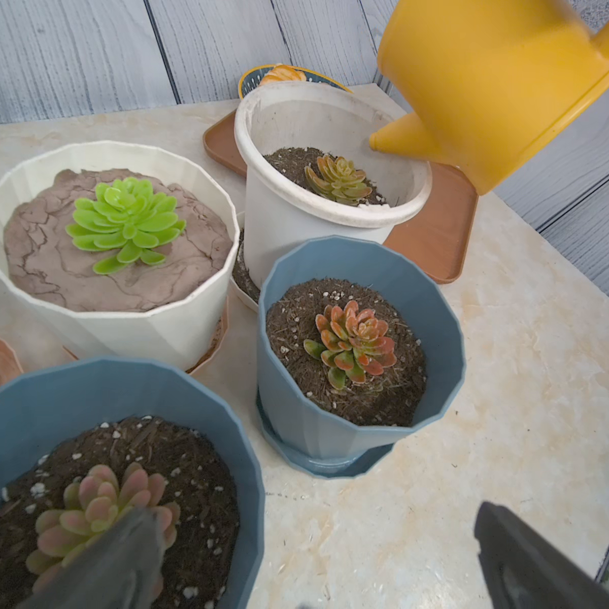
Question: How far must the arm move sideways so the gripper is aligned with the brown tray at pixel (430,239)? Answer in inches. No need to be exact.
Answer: Measured sideways from the fingers, the position of the brown tray at pixel (430,239) is 7 inches to the right.

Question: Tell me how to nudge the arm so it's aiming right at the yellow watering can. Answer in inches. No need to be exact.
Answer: Getting the TCP in line with the yellow watering can takes 4 inches to the right and 5 inches up.

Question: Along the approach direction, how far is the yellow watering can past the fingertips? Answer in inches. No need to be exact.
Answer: Ignoring sideways offset, the yellow watering can is ahead of the fingertips along the gripper's axis by 7 inches.

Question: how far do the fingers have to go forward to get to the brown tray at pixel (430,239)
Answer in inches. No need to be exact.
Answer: Measured along the approach axis, the fingertips are short of the brown tray at pixel (430,239) by 16 inches.

